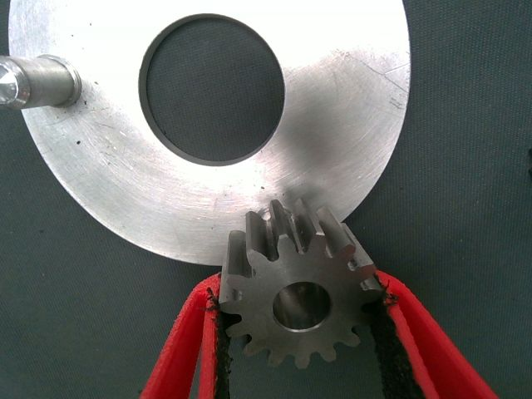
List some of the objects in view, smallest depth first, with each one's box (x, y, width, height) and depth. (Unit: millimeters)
1. metal peg: [0, 55, 81, 55], 93 mm
2. round metal plate: [9, 0, 401, 265], 108 mm

